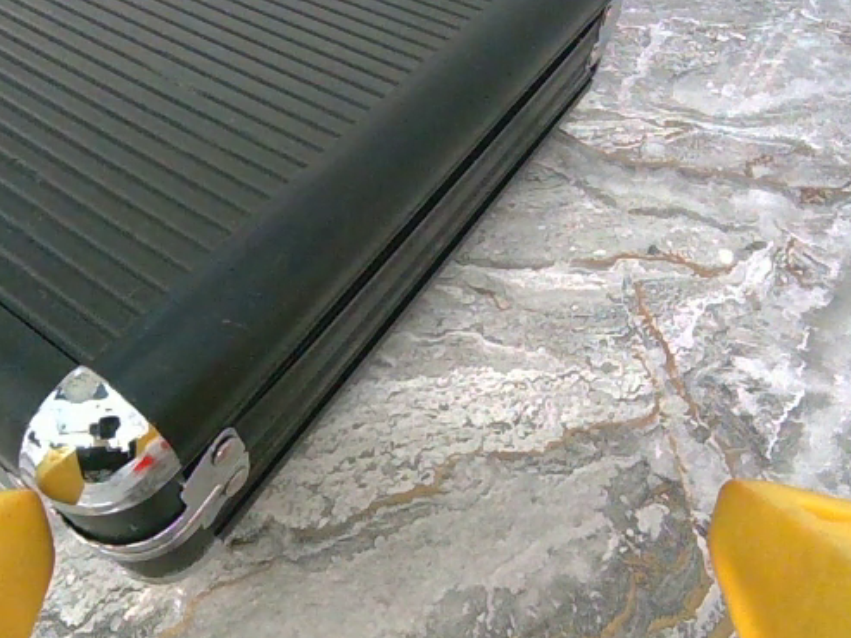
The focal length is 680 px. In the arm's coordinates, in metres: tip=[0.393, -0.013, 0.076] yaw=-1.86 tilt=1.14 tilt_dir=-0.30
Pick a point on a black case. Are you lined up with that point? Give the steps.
Black case: pixel (166, 75)
Spot straight below the gripper: (380, 619)
Error right in the image ≈ -0.043 m
Error up in the image ≈ 0.087 m
Image right, in the arm's axes = (cos(yaw), sin(yaw)) = (cos(-1.86), sin(-1.86)) = (-0.285, -0.958)
Image up, in the arm's axes = (-sin(yaw), cos(yaw)) = (0.958, -0.285)
Move = error right × image right + error up × image up = -0.043 × (-0.285, -0.958) + 0.087 × (0.958, -0.285) = (0.096, 0.016) m
Target = tip + move = (0.393, -0.013) + (0.096, 0.016) = (0.489, 0.003) m
Length of the move = √(0.096² + 0.016²) = 0.097 m
Lined up (within 0.02 m)? 0.097 ≥ 0.02, so no
